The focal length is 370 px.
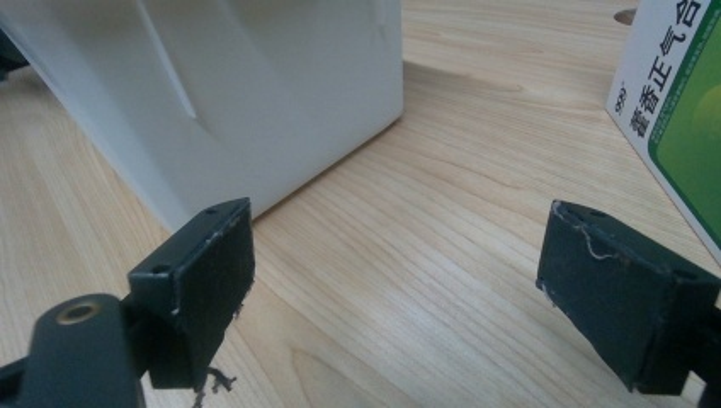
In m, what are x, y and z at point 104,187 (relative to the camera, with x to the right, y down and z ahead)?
(-0.159, -0.011, 0.229)

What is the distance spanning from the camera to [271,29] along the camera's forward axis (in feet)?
0.475

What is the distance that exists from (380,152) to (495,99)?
3.65 inches

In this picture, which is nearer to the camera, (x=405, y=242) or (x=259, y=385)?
(x=259, y=385)

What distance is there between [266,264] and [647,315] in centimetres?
14.0

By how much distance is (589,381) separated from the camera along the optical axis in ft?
0.382

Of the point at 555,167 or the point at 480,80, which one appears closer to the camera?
the point at 555,167

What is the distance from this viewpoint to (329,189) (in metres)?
0.202

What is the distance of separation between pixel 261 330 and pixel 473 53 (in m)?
0.273

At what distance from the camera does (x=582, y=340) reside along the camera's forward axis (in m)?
0.126

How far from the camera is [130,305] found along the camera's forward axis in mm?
66

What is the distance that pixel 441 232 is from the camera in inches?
6.70

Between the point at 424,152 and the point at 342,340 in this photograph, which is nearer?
the point at 342,340

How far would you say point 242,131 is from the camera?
156 mm

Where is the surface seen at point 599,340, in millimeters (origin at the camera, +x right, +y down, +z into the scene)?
(51, 29, 78)

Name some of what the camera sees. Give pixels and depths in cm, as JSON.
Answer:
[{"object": "carton", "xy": [675, 111], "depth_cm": 15.9}]

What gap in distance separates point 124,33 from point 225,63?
0.142ft

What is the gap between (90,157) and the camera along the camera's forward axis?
0.259m
